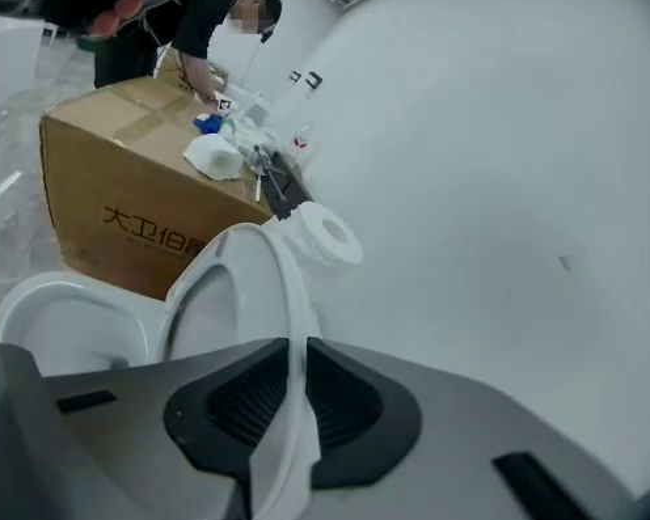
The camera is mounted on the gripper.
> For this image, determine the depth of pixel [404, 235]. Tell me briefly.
I'd say 39.9 centimetres.
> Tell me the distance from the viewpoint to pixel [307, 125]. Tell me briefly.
It's roughly 68.9 centimetres from the lens.
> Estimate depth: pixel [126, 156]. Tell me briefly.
26.2 centimetres from the camera.
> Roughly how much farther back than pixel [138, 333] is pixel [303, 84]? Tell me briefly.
About 121.4 centimetres further away.
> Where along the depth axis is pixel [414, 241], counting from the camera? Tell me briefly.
Somewhere near 37.8 centimetres.
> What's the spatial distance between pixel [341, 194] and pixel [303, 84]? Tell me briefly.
Best guess: 177.2 centimetres.
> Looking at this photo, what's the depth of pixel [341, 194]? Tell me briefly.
Depth: 59.1 centimetres.
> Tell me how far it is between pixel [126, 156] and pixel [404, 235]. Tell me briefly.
Estimated: 61.6 centimetres.
